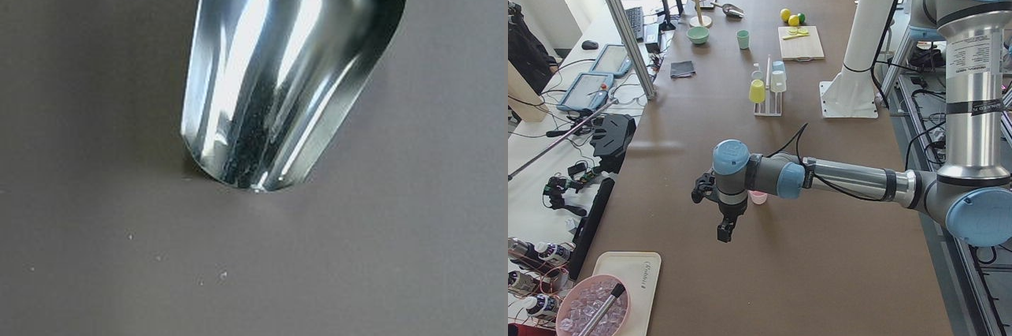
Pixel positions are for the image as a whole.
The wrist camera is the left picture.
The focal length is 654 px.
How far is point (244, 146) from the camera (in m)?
0.335
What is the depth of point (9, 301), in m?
0.348
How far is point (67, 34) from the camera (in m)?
0.349
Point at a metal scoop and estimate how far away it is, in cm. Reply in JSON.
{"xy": [295, 51], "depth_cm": 32.8}
